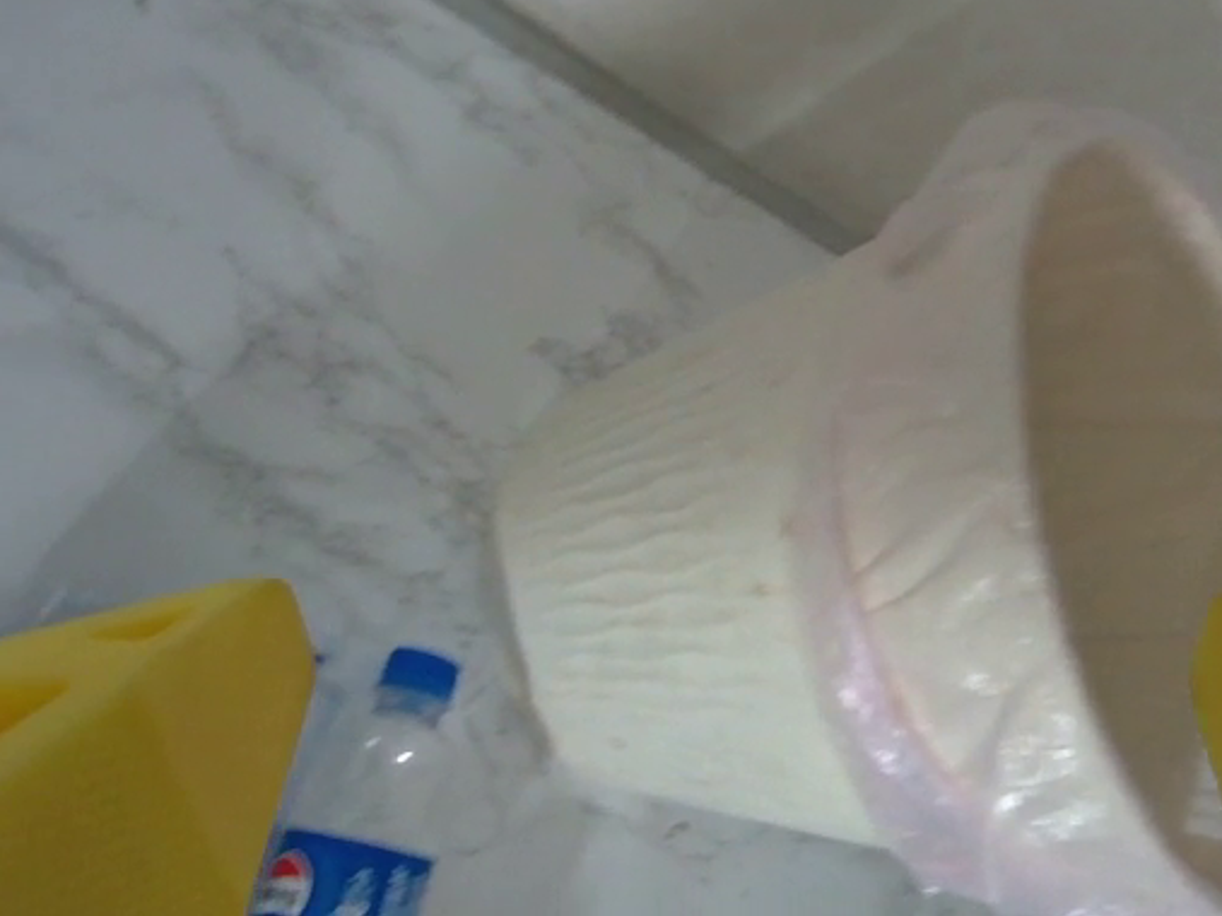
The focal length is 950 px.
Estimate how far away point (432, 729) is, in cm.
37.8
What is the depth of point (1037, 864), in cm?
23.2
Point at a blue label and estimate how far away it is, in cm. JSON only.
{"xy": [324, 878], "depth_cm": 32.0}
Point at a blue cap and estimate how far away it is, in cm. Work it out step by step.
Location: (415, 671)
Opposite edges: (386, 664), (456, 681)
Size in the image = sqrt((456 - 386)**2 + (681 - 664)**2) = 72 px
True size ~ 2.9 cm
Distance from the camera = focal length * true size / size in the image = 950 * 2.9 / 72 = 38.3 cm
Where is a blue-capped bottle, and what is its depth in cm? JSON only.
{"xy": [362, 842], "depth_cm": 32.9}
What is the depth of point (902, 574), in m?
0.249
